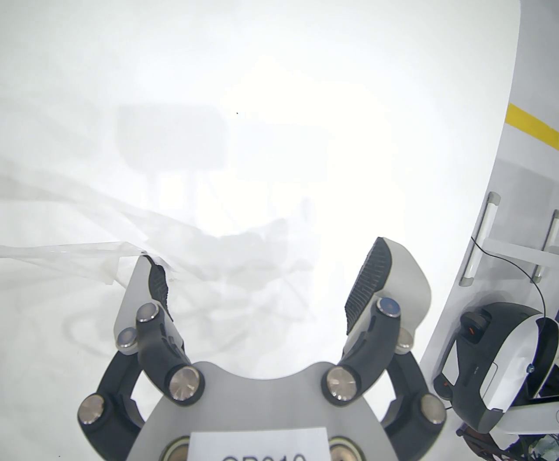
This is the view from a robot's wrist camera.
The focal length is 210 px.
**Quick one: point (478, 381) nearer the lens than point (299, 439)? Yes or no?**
No.

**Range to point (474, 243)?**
90.8 cm.

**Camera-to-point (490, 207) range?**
89.1 cm.

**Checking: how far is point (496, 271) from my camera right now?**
97.0 cm.

